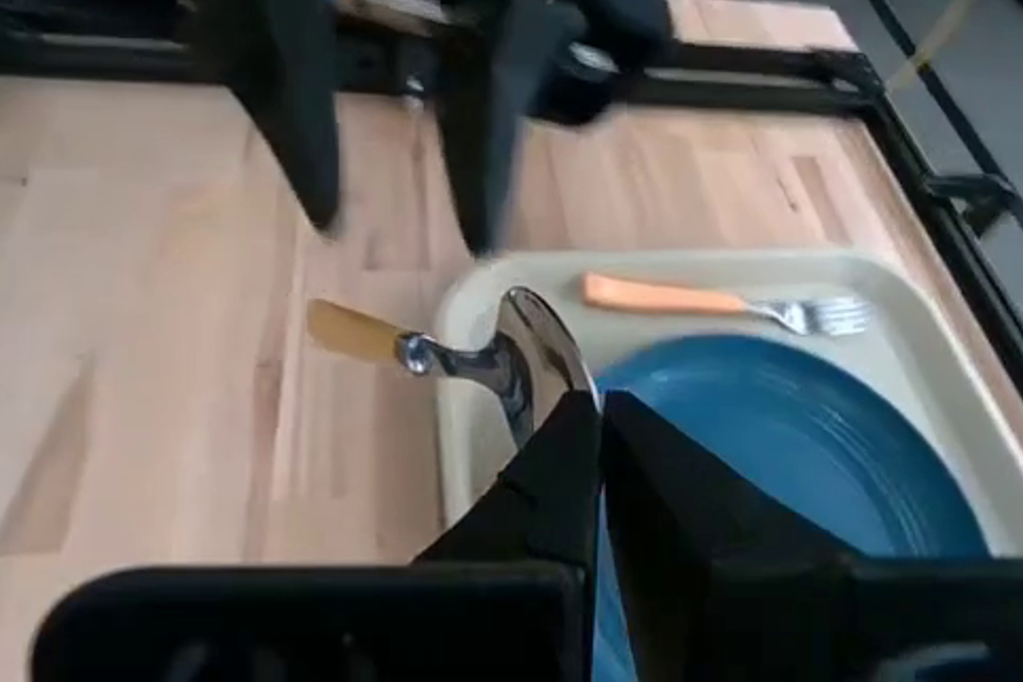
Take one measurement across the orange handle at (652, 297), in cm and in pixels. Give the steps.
Physical size ≈ 11.7 cm
Opposite edges: (583, 288), (745, 311)
Apparent size = sqrt((745 - 583)^2 + (311 - 288)^2) = 164 px
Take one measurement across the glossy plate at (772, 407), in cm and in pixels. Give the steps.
Physical size ≈ 20.9 cm
Opposite edges: (664, 342), (986, 546)
Apparent size = sqrt((986 - 664)^2 + (546 - 342)^2) = 381 px
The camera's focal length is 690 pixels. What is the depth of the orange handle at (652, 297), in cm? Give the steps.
Distance = focal length * physical size / apparent size = 690 * 11.7 / 164 = 49.2 cm
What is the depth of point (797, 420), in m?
0.428
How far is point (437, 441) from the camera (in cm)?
39.5
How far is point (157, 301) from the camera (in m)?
0.419
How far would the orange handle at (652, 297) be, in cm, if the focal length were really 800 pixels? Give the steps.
Distance = focal length * physical size / apparent size = 800 * 11.7 / 164 = 57.1 cm
